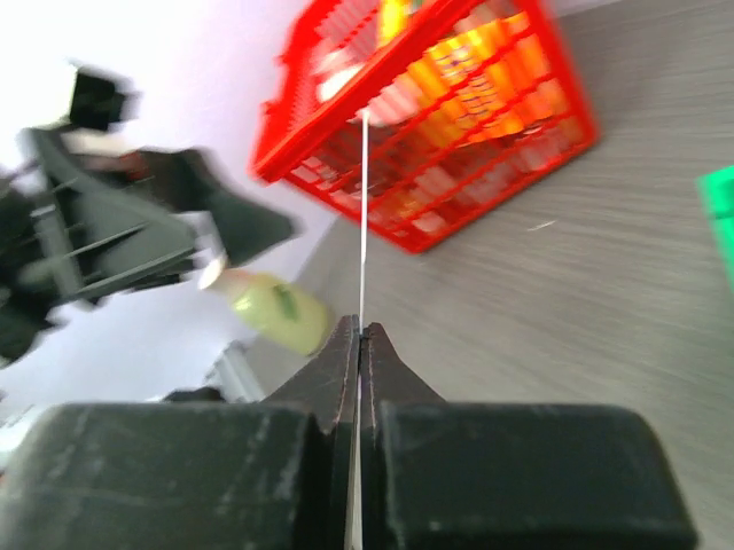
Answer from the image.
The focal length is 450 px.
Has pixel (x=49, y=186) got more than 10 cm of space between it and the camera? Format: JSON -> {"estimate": true}
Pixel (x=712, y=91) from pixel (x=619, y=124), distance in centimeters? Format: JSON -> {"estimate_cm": 7.8}
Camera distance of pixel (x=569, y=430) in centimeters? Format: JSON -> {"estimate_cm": 3.3}
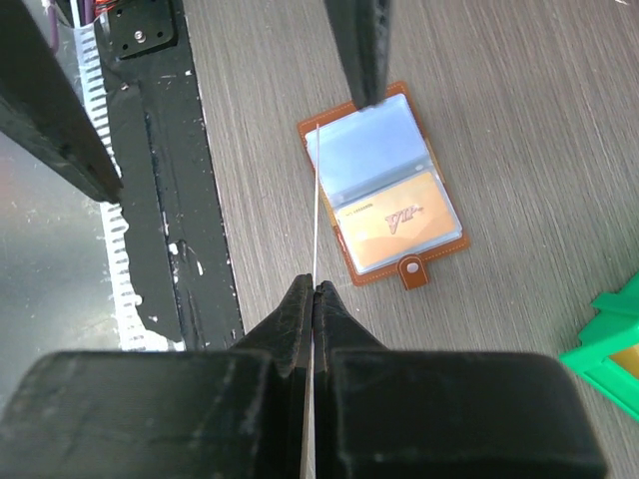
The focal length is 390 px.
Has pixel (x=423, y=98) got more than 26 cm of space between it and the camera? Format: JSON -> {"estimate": true}
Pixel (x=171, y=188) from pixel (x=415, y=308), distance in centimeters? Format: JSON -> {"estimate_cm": 25.9}
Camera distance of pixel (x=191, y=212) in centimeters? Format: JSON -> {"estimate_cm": 37.9}
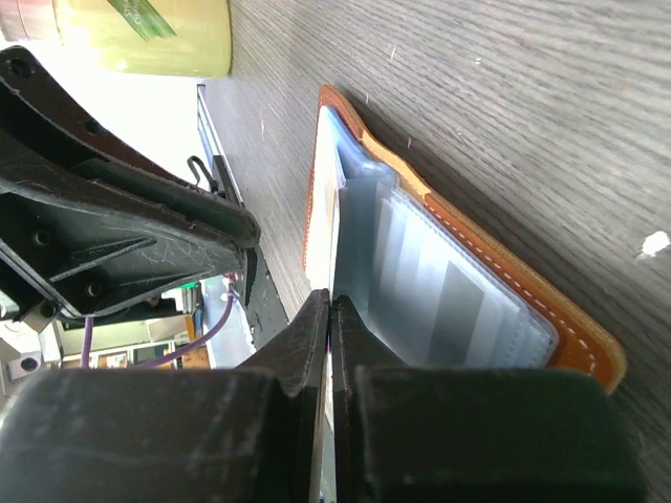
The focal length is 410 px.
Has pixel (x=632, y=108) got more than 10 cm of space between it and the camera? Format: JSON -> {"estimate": false}
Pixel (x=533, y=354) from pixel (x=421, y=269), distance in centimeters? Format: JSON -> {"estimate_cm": 4.1}
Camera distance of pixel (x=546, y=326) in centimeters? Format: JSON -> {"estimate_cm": 8.1}
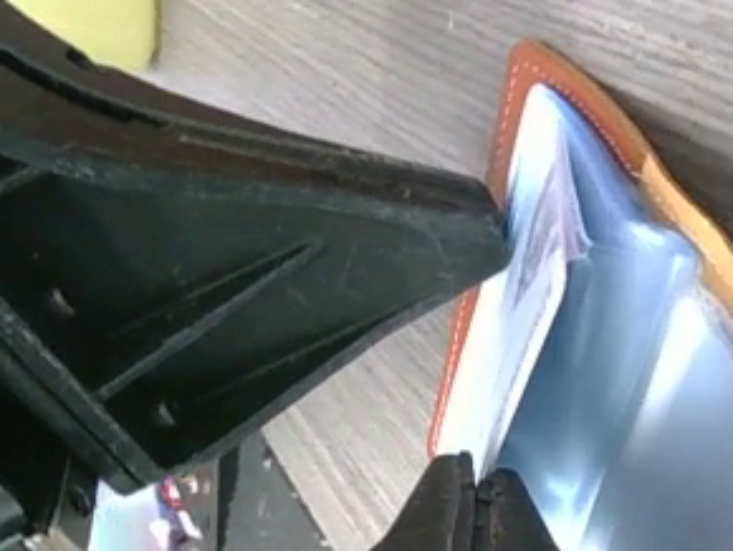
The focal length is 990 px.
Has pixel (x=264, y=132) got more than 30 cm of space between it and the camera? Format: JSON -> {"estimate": false}
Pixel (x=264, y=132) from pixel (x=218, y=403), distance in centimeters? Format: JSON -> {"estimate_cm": 5.2}
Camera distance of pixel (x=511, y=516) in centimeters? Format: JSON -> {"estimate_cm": 11.3}
